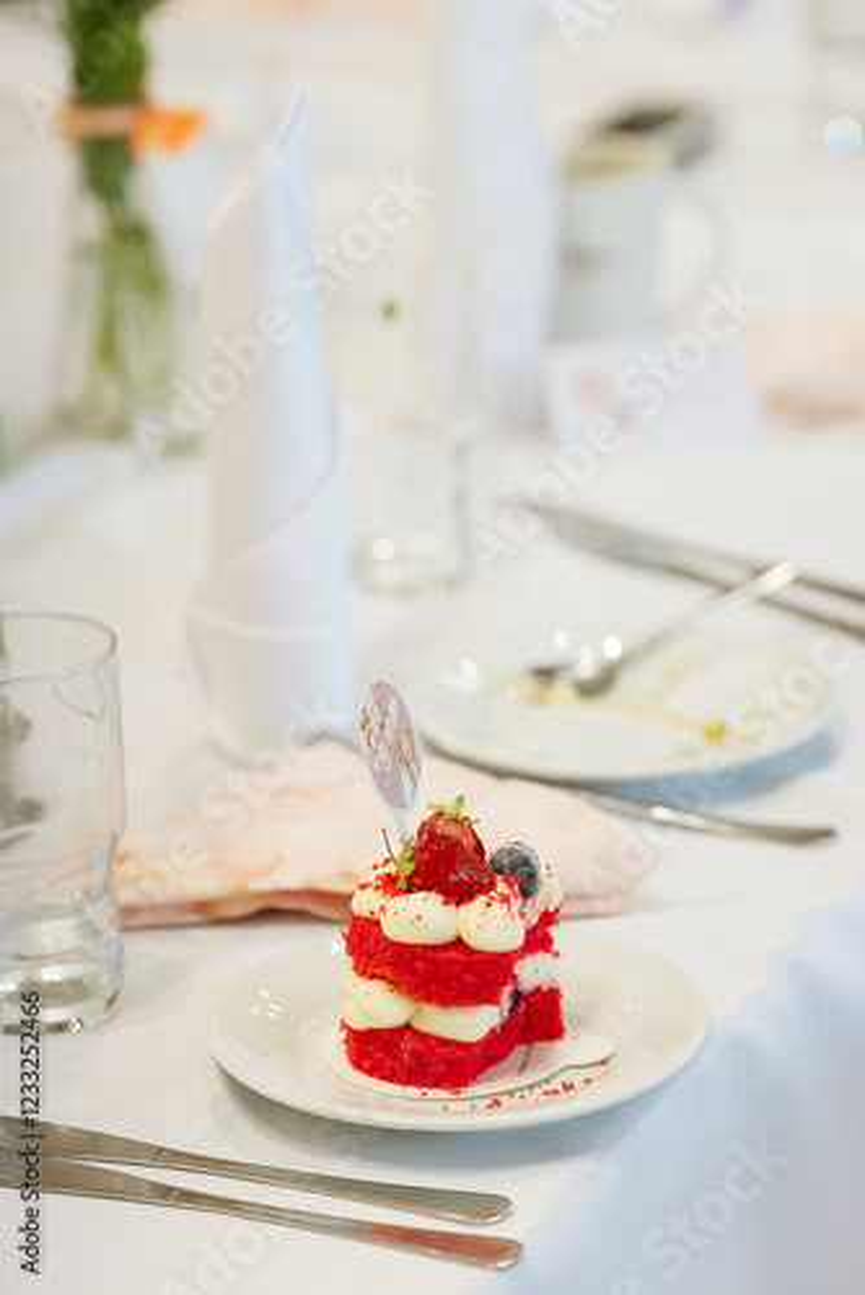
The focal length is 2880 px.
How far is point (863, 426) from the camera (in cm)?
149.8
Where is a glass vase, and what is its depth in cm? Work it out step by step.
Position in the image: (117, 306)
Edges: (110, 141), (123, 436)
Apparent size = sqrt((123 - 110)^2 + (436 - 141)^2) = 295 px
True size: about 15.2 cm
Distance from the camera = focal length * true size / apparent size = 2880 * 15.2 / 295 = 148.4 cm
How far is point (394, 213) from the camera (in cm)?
152.0
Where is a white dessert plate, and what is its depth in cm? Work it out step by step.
Position in the image: (594, 1003)
Edges: (211, 1045), (703, 1029)
Apparent size = sqrt((703 - 211)^2 + (1045 - 1029)^2) = 492 px
True size: about 15.8 cm
Distance from the camera = focal length * true size / apparent size = 2880 * 15.8 / 492 = 92.5 cm
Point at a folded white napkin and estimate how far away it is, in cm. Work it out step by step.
Position in the image: (273, 470)
Edges: (273, 744), (288, 112)
Apparent size = sqrt((288 - 273)^2 + (744 - 112)^2) = 632 px
True size: about 24.8 cm
Distance from the camera = focal length * true size / apparent size = 2880 * 24.8 / 632 = 113.0 cm
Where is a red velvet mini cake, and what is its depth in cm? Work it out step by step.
Position in the image: (451, 957)
Edges: (413, 1086), (462, 799)
Apparent size = sqrt((462 - 413)^2 + (1086 - 799)^2) = 291 px
True size: about 9.1 cm
Distance from the camera = focal length * true size / apparent size = 2880 * 9.1 / 291 = 90.1 cm
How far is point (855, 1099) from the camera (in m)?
1.018
